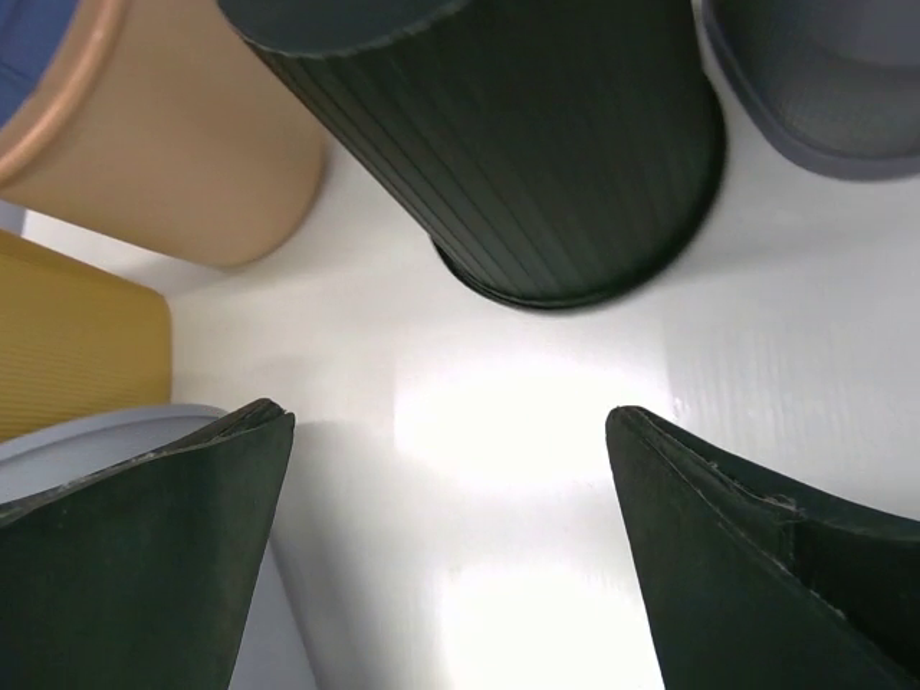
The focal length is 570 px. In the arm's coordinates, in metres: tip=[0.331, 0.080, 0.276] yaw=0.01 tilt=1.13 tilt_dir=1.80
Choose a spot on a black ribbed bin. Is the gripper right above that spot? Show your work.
Black ribbed bin: pixel (548, 135)
Where the gripper would land: (613, 443)
Offset right in the picture ≈ 0.009 m, after correcting for the viewing angle (in raw pixels, the point is left of the landing spot)
Offset up in the picture ≈ 0.124 m
Picture right, in the arm's axes = (cos(yaw), sin(yaw)) = (cos(0.01), sin(0.01)) = (1.000, 0.010)
Picture up, in the arm's axes = (-sin(yaw), cos(yaw)) = (-0.010, 1.000)
Move = offset right × picture right + offset up × picture up = 0.009 × (1.000, 0.010) + 0.124 × (-0.010, 1.000) = (0.008, 0.124) m
New position = tip + move = (0.331, 0.080) + (0.008, 0.124) = (0.339, 0.204) m
Length of the move = √(0.008² + 0.124²) = 0.124 m
Lined up (within 0.02 m)? 0.124 ≥ 0.02, so no
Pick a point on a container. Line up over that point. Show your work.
Container: pixel (154, 137)
Where the gripper would land: (613, 443)
Offset right in the picture ≈ -0.274 m
Offset up in the picture ≈ 0.206 m
Picture right, in the arm's axes = (cos(yaw), sin(yaw)) = (cos(0.01), sin(0.01)) = (1.000, 0.010)
Picture up, in the arm's axes = (-sin(yaw), cos(yaw)) = (-0.010, 1.000)
Move = offset right × picture right + offset up × picture up = -0.274 × (1.000, 0.010) + 0.206 × (-0.010, 1.000) = (-0.276, 0.203) m
New position = tip + move = (0.331, 0.080) + (-0.276, 0.203) = (0.055, 0.283) m
Length of the move = √((-0.276)² + 0.203²) = 0.343 m
Lined up to begin with (within 0.02 m)? 0.343 ≥ 0.02, so no
